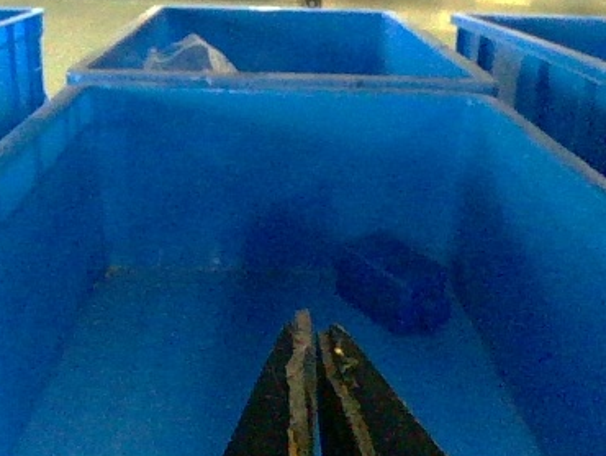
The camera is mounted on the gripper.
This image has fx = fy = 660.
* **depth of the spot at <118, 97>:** 49.1cm
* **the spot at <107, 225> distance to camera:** 52.8cm
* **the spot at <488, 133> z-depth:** 46.6cm
